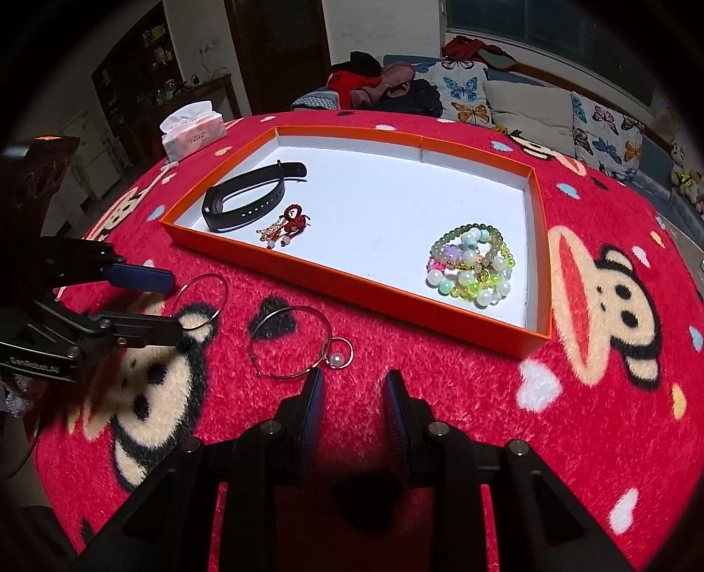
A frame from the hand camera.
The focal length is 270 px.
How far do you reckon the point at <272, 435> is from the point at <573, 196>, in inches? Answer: About 13.7 in
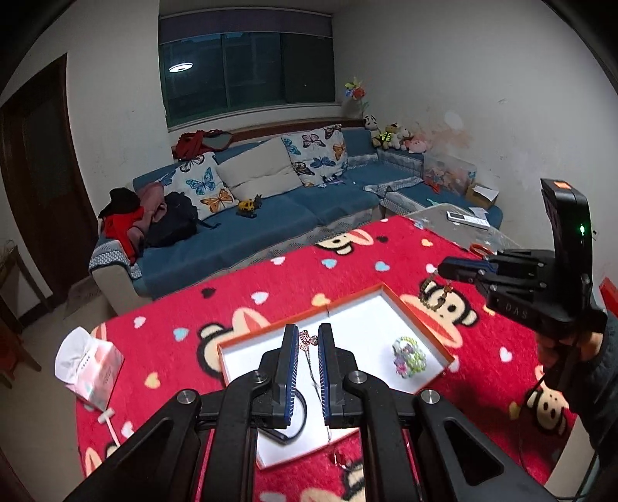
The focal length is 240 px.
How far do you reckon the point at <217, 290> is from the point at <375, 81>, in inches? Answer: About 107.8 in
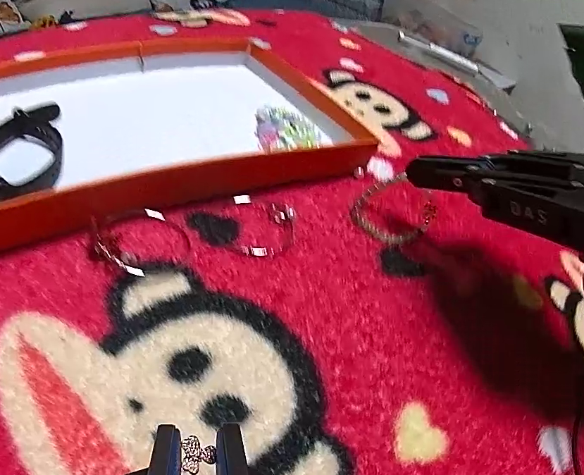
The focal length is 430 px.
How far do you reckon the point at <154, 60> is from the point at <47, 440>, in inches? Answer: About 13.5 in
